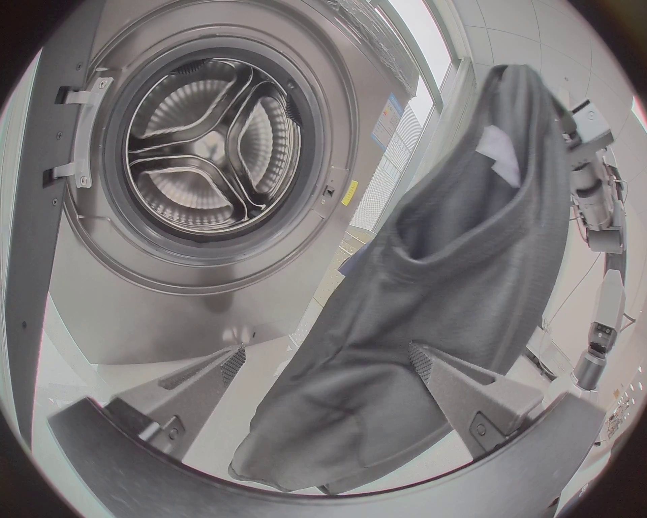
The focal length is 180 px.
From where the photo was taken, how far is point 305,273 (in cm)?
40.8

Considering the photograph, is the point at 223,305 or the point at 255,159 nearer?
the point at 223,305

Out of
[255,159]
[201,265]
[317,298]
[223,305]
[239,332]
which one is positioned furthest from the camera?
[317,298]

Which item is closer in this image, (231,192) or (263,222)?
(263,222)

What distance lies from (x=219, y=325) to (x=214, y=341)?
59 millimetres

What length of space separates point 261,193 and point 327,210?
31.4 cm

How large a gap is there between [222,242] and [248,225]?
64 millimetres

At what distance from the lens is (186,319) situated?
0.271 metres

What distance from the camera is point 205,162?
14.36 inches

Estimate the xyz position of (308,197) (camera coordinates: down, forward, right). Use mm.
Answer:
(-109, 301, -26)

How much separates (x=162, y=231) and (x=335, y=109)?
0.337 m

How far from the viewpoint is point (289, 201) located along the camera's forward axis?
0.314m

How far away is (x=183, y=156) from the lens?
32.6 centimetres

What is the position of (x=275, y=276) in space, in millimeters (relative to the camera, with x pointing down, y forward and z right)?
(36, 354, -98)

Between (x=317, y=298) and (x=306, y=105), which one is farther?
(x=317, y=298)

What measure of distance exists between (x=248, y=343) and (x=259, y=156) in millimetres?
544

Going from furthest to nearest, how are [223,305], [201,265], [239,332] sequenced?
1. [239,332]
2. [223,305]
3. [201,265]

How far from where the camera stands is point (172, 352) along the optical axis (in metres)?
0.284

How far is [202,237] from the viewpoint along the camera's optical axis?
0.274 meters

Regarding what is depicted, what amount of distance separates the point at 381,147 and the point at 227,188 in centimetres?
42.3

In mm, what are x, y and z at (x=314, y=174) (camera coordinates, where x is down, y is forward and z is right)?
(-144, 281, -15)

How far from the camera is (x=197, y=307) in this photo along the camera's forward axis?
274 mm

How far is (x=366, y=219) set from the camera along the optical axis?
1882 mm
